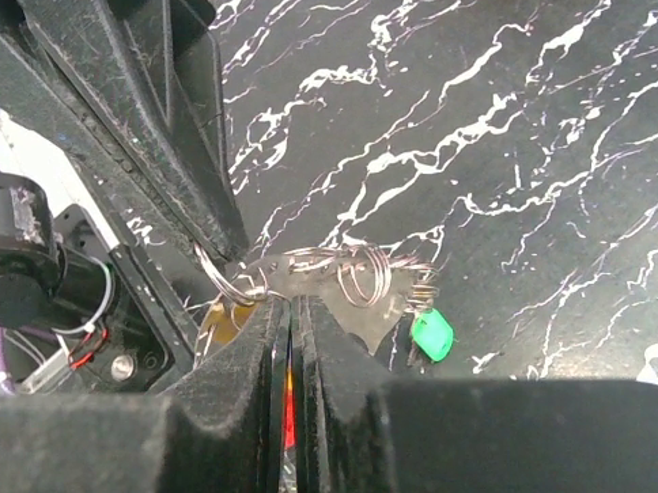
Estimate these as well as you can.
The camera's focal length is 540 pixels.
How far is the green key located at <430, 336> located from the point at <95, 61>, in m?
0.261 m
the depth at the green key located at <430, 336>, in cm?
33.0 cm
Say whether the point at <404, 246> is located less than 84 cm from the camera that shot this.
Yes
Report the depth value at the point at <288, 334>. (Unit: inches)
4.8 in
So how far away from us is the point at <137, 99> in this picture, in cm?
11.9 cm
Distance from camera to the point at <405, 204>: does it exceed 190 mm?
Yes
